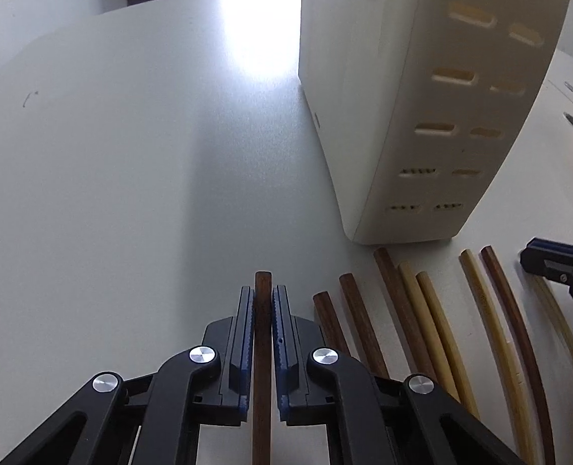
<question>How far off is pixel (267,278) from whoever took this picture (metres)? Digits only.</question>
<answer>0.132</answer>
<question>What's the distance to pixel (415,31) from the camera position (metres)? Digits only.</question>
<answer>0.065</answer>
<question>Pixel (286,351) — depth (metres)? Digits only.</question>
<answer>0.083</answer>
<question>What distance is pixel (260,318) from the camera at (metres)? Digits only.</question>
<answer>0.118</answer>
